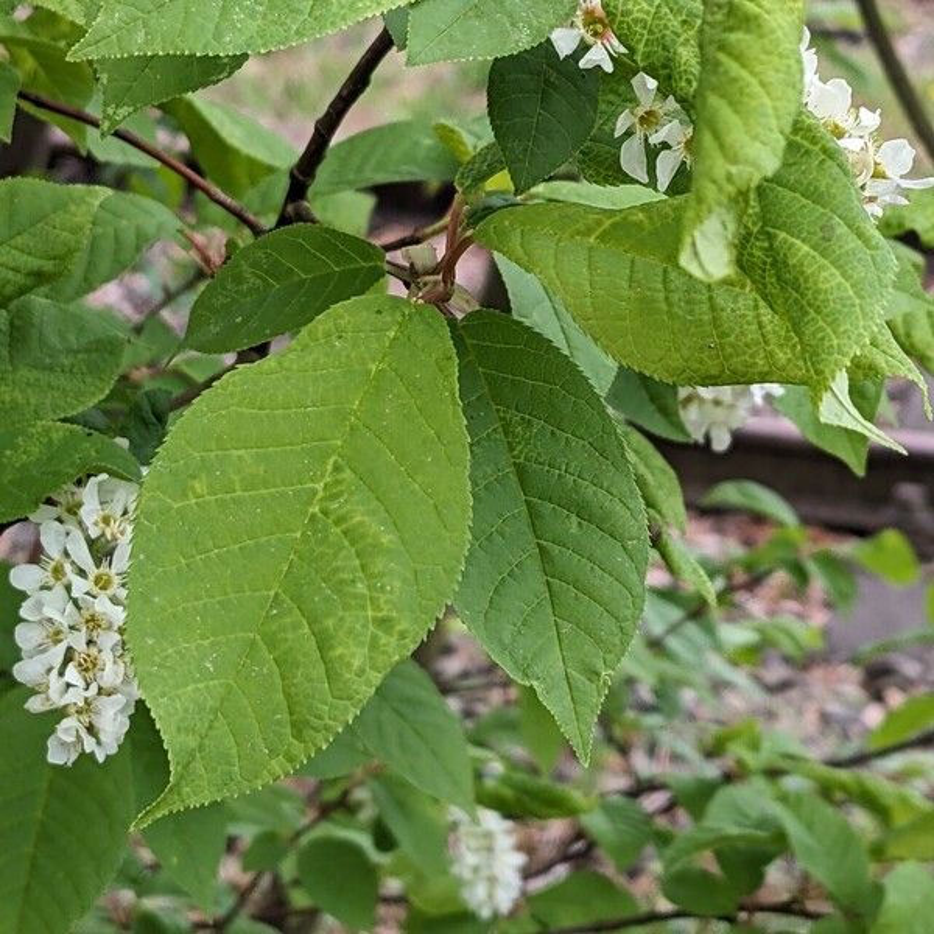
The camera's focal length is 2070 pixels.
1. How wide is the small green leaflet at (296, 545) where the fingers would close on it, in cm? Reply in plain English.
In reality, the small green leaflet at (296, 545) is 5.5 cm wide.
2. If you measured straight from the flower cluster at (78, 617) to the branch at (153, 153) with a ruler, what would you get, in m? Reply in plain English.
The real-world distance between the flower cluster at (78, 617) and the branch at (153, 153) is approximately 0.115 m.
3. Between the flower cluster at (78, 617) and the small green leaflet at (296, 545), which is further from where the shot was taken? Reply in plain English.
Comparing the small green leaflet at (296, 545) with the flower cluster at (78, 617), the object at greater depth is the flower cluster.
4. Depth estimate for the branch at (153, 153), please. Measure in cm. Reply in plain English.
The branch at (153, 153) appears at a camera distance of 47.8 cm.
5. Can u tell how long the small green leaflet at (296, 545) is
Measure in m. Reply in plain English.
Measured end to end, the small green leaflet at (296, 545) is approximately 0.100 m.
